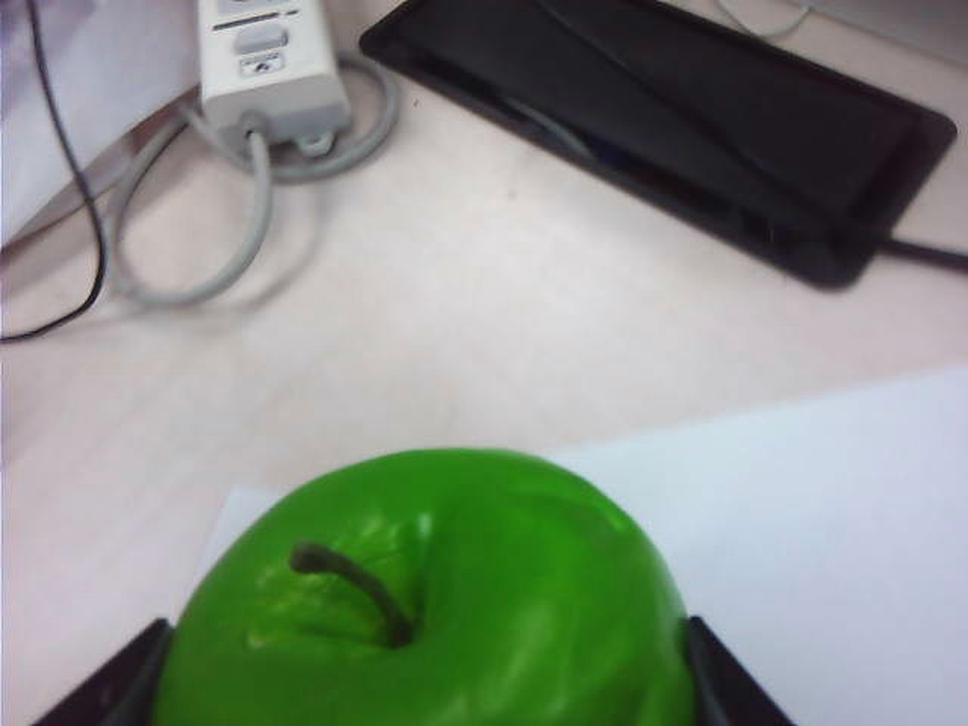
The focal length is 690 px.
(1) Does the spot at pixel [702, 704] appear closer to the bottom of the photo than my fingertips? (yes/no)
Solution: yes
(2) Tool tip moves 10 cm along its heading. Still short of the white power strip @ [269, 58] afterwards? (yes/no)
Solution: yes
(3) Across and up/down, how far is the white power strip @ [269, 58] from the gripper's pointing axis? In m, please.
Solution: 0.088 m to the left; 0.039 m up
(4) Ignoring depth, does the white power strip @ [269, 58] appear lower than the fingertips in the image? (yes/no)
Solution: no
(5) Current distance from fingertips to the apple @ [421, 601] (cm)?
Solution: around 0.7 cm
